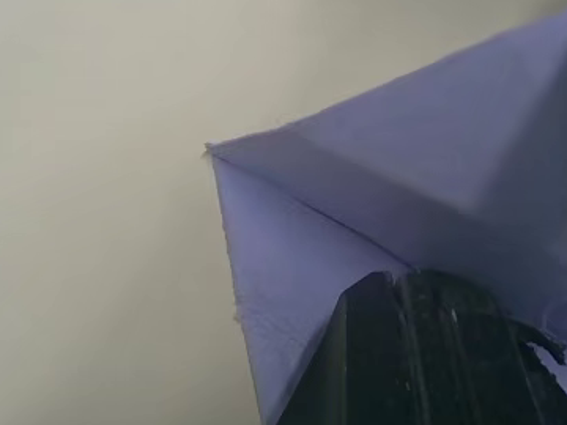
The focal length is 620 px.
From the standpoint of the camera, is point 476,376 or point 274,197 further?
point 274,197

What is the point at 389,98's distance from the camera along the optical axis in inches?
3.85

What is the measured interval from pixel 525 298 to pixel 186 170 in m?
0.058

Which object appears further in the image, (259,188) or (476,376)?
(259,188)

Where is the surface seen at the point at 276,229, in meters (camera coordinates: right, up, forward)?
(-0.001, -0.003, 0.096)

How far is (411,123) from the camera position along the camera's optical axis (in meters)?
0.091

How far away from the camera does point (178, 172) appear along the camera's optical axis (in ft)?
0.351

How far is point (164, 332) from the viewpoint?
0.305 ft

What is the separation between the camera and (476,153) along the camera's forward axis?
0.271 ft

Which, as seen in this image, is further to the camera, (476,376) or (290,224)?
(290,224)

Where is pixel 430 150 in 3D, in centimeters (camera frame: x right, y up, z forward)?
(2.1, 0.9, 8.7)

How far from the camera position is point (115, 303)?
0.315 feet

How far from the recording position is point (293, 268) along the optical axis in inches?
3.59

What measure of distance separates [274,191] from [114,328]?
0.032m

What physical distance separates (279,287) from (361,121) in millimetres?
28

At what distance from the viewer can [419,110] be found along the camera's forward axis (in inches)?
3.63

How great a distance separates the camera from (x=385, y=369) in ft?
0.205

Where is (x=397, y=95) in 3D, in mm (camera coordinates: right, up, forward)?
(18, 19, 98)

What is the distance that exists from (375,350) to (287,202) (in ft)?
0.127

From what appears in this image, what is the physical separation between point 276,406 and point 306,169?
0.117 ft
